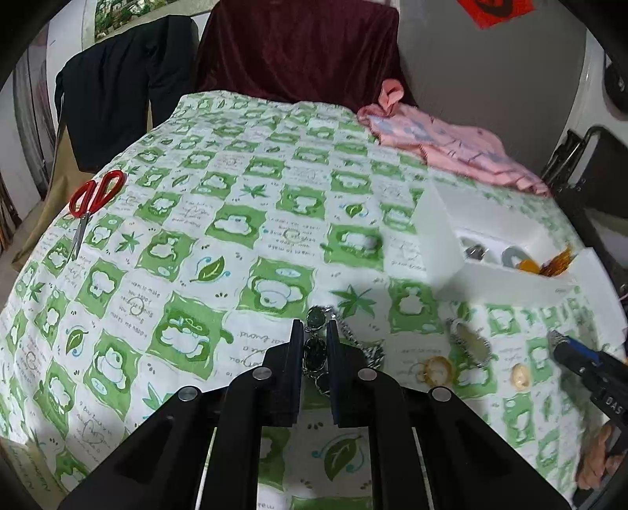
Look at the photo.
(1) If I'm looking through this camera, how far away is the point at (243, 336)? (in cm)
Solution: 12.9 cm.
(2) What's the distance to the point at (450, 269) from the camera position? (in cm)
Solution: 14.6 cm.
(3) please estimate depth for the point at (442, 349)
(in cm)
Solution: 13.8 cm.
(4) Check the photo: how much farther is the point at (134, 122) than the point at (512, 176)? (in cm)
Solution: 11.3 cm.
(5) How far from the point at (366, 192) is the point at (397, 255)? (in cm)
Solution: 8.6 cm.
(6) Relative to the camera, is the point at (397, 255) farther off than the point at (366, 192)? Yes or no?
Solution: No.
